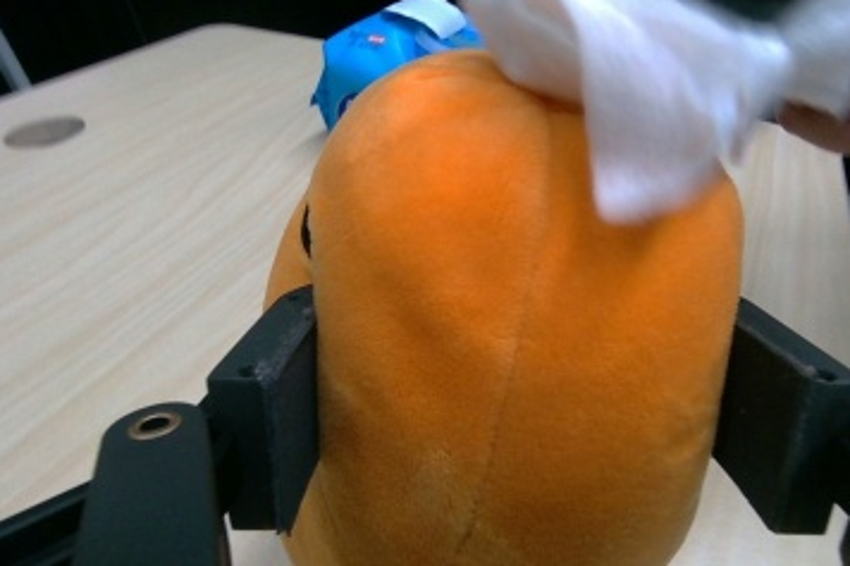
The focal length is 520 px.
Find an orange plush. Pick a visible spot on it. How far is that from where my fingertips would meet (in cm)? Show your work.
Where the fingertips would meet: pixel (504, 314), depth ≈ 11.4 cm
Orange plush: pixel (526, 321), depth ≈ 6.7 cm
Ahead = object depth - fingertip depth = 6.7 - 11.4 = -4.7 cm
Right of the fingertips ≈ -0.1 cm
Down from the fingertips ≈ -0.2 cm
Total distance = √(ahead² + right² + down²) = √((-4.7)² + (-0.1)² + (-0.2)²) = 4.7 cm
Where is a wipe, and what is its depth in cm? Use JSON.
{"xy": [676, 70], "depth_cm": 6.2}
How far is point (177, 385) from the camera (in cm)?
20.6
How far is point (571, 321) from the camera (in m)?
0.068
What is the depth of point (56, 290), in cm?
24.5
